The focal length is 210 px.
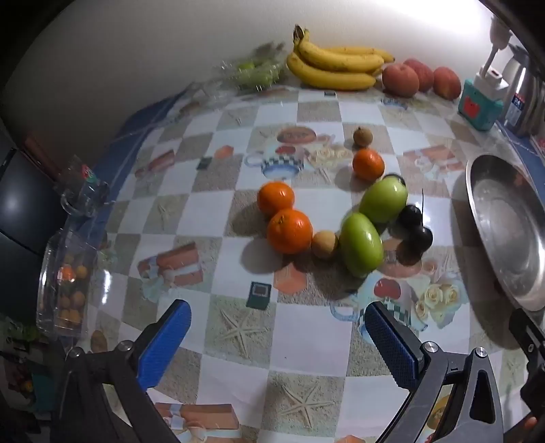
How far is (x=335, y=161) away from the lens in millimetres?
232

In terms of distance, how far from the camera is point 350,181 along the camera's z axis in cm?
21.8

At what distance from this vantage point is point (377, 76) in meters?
0.306

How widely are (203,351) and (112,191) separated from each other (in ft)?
1.171

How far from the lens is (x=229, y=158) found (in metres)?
0.267

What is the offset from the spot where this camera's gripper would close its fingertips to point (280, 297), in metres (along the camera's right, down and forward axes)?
(0.005, 0.016, 0.051)

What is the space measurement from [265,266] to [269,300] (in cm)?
3.3

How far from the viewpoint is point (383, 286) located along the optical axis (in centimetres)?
16.7

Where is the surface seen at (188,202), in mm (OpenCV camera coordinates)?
(-112, -48, 250)

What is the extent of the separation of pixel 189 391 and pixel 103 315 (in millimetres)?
176

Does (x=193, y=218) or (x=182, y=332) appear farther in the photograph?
(x=193, y=218)

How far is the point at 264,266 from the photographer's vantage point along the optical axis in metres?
0.196

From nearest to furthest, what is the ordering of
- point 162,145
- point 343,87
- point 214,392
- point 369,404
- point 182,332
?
point 182,332
point 369,404
point 214,392
point 343,87
point 162,145

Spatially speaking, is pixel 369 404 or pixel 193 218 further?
pixel 193 218

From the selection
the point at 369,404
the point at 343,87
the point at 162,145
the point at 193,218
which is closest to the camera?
the point at 369,404

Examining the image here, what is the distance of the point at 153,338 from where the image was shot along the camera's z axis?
2.70 inches

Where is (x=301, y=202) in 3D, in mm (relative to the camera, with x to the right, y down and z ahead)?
(28, -40, 218)

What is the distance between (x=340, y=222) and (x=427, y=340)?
146mm

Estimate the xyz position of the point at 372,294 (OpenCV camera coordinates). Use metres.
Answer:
(0.085, 0.048, 0.166)

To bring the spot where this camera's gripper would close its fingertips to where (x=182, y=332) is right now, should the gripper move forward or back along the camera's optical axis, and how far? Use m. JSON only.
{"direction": "back", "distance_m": 0.036}

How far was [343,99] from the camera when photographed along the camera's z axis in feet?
0.917

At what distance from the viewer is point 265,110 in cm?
29.8

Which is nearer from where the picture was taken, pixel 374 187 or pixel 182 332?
pixel 182 332

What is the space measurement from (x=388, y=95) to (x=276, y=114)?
21.6 centimetres

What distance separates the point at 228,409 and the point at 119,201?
1.180ft

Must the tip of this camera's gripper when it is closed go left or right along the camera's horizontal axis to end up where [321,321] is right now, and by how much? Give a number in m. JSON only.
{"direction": "right", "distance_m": 0.039}

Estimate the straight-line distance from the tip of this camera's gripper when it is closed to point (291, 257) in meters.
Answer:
0.069
